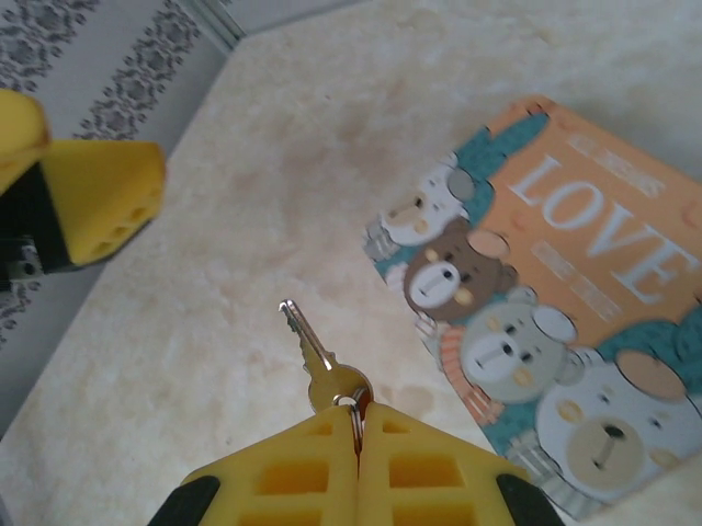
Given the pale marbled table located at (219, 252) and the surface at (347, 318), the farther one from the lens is the pale marbled table located at (219, 252).
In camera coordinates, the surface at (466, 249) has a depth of 21.4cm.
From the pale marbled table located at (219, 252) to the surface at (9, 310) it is 35.7cm.
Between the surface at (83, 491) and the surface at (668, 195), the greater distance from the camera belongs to the surface at (83, 491).
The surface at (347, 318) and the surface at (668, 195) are 21.7cm apart.
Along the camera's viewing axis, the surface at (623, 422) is 14.9cm out.
